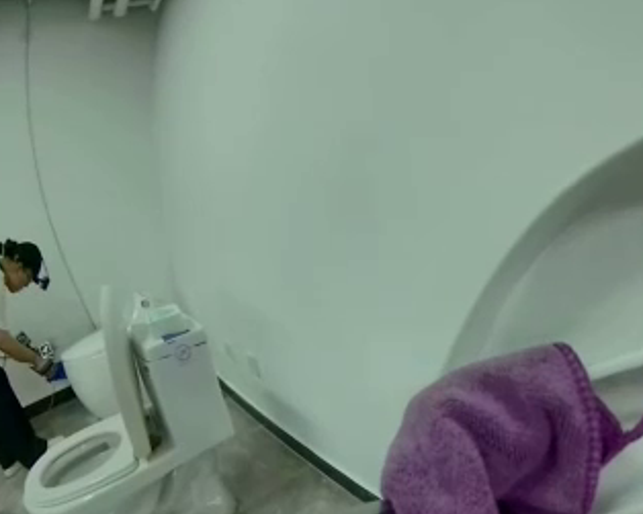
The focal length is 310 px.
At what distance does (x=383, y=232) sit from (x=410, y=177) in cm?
12.5

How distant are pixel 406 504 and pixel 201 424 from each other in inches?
36.89

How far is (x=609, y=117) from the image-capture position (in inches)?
11.52

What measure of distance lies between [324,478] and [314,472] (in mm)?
62

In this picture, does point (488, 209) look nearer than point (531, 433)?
No

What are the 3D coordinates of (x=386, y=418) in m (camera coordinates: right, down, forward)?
(0.143, 0.407, 0.711)

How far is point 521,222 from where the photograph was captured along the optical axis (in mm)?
405

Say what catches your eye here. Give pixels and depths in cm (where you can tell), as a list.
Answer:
- purple cloth (482, 465): 6.9 cm
- wall (402, 50)

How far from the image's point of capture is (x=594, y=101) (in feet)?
1.006

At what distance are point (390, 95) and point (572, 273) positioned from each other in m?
0.569

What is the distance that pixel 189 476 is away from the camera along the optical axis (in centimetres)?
92.9

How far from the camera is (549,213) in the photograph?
11.7cm

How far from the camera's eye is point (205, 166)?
4.711 ft

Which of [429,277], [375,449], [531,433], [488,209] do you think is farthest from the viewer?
[375,449]

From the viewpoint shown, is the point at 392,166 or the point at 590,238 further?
the point at 392,166

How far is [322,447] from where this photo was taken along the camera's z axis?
1.021m

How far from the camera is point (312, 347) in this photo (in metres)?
0.930

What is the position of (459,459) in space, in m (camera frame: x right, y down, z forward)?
(0.038, 0.060, 0.073)
